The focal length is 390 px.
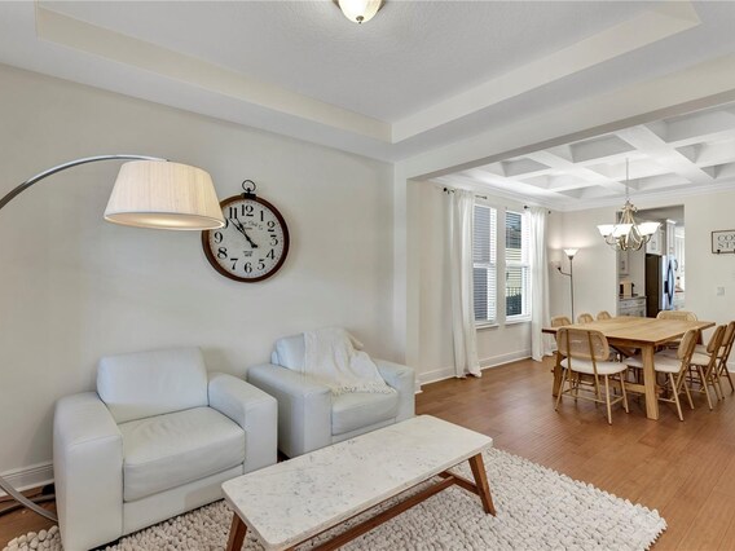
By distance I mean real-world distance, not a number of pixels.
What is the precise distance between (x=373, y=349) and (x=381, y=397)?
3.91 feet

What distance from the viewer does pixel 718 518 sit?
2.11 m

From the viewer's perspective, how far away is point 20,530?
6.53 feet

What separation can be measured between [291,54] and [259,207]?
1199 millimetres

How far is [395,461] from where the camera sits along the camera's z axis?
1.89 m

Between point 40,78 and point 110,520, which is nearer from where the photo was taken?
point 110,520

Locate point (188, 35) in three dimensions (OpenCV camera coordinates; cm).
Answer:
(-104, -140, 228)

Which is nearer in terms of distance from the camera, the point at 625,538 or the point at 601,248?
the point at 625,538

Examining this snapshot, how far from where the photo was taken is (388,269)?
4256mm

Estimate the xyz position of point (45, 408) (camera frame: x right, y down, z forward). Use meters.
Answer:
(-1.97, 0.81, 2.39)

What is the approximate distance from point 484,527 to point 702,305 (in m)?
5.37

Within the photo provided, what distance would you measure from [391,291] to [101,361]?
2679 mm

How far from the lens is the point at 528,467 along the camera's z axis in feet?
8.62

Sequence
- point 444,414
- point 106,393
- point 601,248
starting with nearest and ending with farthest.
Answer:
point 106,393 → point 444,414 → point 601,248

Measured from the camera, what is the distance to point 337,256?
3.80 meters

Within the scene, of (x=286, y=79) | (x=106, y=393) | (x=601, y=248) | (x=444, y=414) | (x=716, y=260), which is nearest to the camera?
(x=106, y=393)

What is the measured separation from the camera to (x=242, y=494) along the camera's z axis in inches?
62.8

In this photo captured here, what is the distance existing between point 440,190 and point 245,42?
3.07 metres

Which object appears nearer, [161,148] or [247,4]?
[247,4]

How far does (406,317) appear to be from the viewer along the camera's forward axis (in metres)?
4.14

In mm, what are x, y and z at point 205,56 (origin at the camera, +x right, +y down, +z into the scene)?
(-1032, -1393, 2491)

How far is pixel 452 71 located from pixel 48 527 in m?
3.54

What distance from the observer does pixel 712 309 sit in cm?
538
